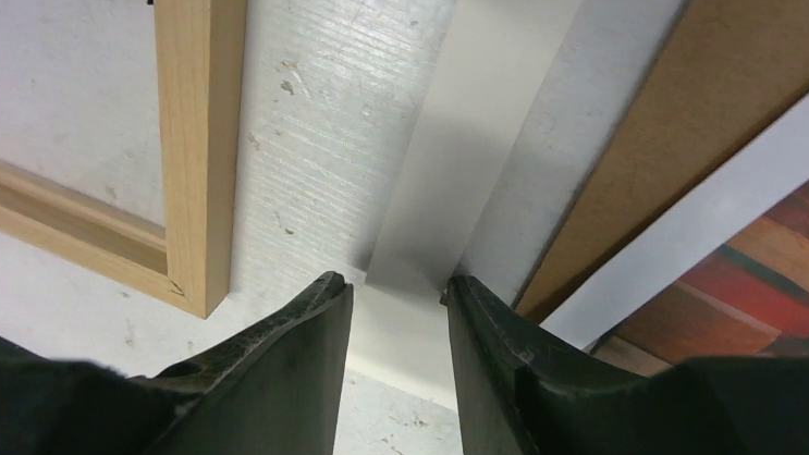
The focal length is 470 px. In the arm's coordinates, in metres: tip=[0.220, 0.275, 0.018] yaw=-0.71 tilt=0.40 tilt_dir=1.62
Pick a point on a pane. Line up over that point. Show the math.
Pane: pixel (52, 61)
Going straight down, the gripper lands at: (403, 269)
Error right in the picture: about -0.113 m
Error up in the picture: about 0.060 m
Picture right, in the arm's axes = (cos(yaw), sin(yaw)) = (cos(-0.71), sin(-0.71)) = (0.758, -0.652)
Picture up, in the arm's axes = (-sin(yaw), cos(yaw)) = (0.652, 0.758)
Move = error right * picture right + error up * picture up = -0.113 * (0.758, -0.652) + 0.060 * (0.652, 0.758) = (-0.047, 0.119) m
Goal = tip + move = (0.220, 0.275) + (-0.047, 0.119) = (0.173, 0.394) m
Length of the move = sqrt((-0.047)^2 + 0.119^2) = 0.128 m
Already lined up (within 0.02 m)? 0.128 >= 0.02, so no
